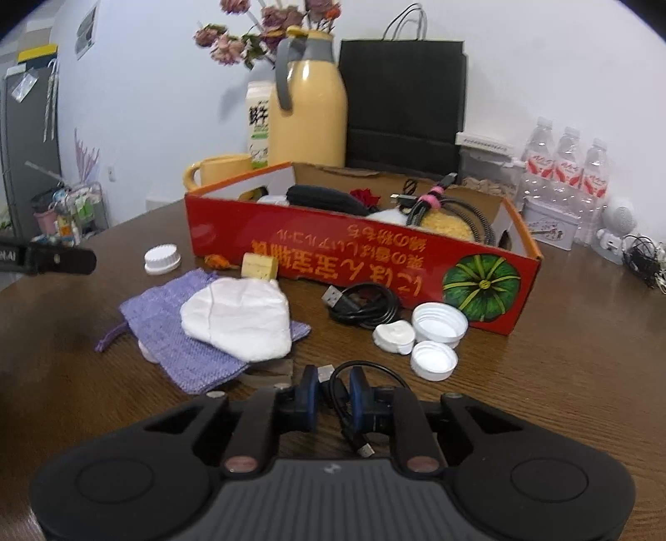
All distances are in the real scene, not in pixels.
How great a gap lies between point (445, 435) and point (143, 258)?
1.196 feet

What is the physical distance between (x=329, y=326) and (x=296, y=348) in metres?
0.032

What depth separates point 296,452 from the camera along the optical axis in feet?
0.461

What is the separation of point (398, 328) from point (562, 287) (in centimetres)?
26.4

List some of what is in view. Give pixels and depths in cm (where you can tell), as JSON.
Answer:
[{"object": "red cardboard box", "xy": [362, 254], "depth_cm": 23.8}, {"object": "yellow cube", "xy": [259, 265], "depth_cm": 26.6}, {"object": "purple knit pouch", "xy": [179, 333], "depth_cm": 18.6}, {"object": "coiled black USB cable", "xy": [362, 306]}, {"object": "white cloth", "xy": [239, 321], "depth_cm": 19.2}, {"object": "thin black cable", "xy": [337, 393]}]

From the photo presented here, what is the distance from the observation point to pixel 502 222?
0.332 meters

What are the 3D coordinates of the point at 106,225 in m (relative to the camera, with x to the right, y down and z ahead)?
(-1.338, -0.441, 1.437)

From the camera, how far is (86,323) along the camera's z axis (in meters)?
0.210

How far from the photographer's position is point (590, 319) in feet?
0.834

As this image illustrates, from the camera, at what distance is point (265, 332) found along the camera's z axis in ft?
0.608

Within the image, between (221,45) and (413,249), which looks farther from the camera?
(221,45)

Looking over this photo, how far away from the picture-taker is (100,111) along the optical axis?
1060mm

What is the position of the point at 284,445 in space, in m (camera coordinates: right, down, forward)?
(-0.025, 0.073, 0.144)

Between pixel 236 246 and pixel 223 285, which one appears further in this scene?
pixel 236 246

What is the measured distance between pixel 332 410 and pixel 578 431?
166 mm

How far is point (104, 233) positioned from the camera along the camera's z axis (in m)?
0.396

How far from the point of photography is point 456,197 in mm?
385
